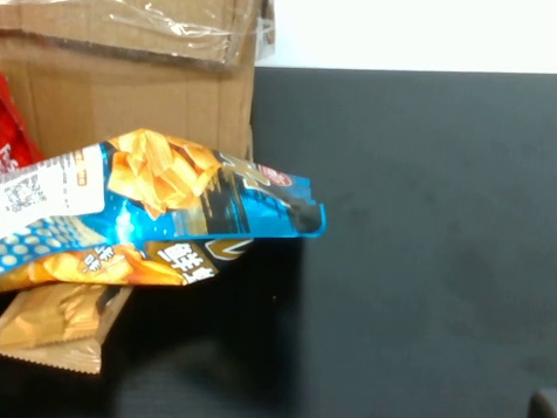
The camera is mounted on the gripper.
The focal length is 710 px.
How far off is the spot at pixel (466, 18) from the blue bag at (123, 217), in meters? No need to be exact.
Around 0.39 m, point to point.

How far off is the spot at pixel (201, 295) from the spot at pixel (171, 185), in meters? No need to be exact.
Around 0.08 m, point to point.

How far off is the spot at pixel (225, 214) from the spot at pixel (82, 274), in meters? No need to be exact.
Around 0.08 m, point to point.

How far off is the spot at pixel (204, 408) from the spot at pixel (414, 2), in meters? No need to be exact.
Around 0.41 m, point to point.

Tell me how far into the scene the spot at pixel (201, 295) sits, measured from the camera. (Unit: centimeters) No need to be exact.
42 cm, roughly.

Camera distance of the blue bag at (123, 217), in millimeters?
377 mm or so.

